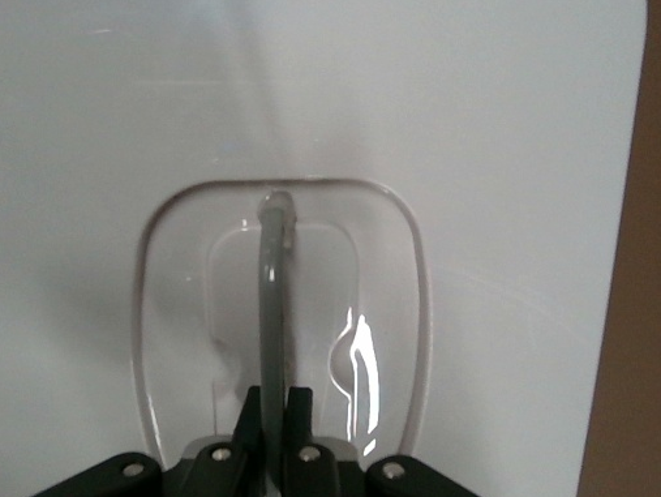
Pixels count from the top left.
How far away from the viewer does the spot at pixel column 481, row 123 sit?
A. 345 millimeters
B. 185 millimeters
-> B.
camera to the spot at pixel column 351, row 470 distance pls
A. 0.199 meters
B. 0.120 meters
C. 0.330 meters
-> B.
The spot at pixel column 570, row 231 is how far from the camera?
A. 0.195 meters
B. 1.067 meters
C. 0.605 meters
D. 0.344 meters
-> A.
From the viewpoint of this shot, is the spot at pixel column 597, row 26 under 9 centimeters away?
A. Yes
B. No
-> B.
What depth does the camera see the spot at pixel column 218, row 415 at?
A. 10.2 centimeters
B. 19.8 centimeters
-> B.
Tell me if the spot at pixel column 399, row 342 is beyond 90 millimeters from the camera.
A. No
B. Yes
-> B.
